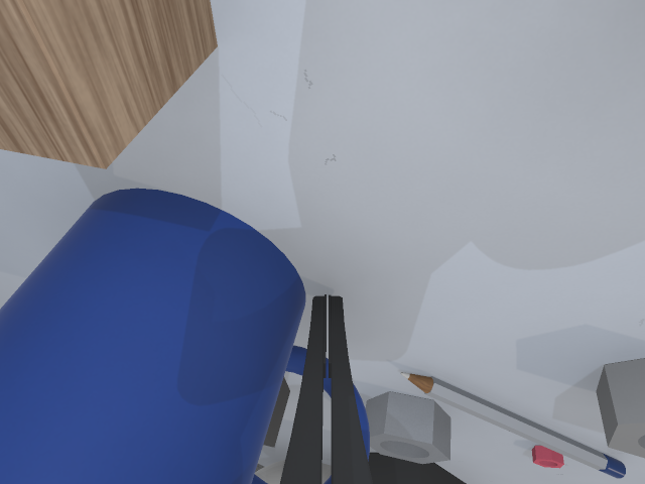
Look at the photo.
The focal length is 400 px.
The spot at pixel (289,65) appears at a camera distance of 8 centimeters.
From the lens, the nut at pixel (409,427) is about 19 centimeters away.
The pencil at pixel (516,425) sits deeper in the scene than the mug at pixel (149,348), by 9 centimeters.
Between the spot at pixel (523,374) and the spot at pixel (637,359), the nearer to the camera turns out to be the spot at pixel (637,359).
The z-distance from the camera to the spot at pixel (335,280) is 14 centimeters.
